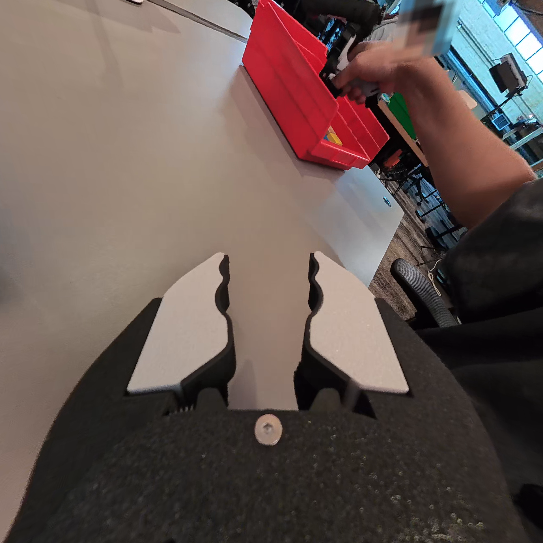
**depth from camera for pixel 168,230
1. 201 mm
2. 685 mm
3. 371 mm
4. 1264 mm**
1

**depth from camera for pixel 494,73
1. 1031 mm
2. 1872 mm
3. 3397 mm
4. 568 mm**
2

**depth from camera for pixel 364,217
1. 263 mm
2. 482 mm
3. 882 mm**
2

**depth from camera for pixel 381,236
1. 489 mm
2. 921 mm**
1

**depth from camera for pixel 430,249
1. 3076 mm
2. 960 mm
3. 1719 mm**
1

**depth from camera for pixel 235,25
1. 559 mm
2. 369 mm
3. 243 mm**
1

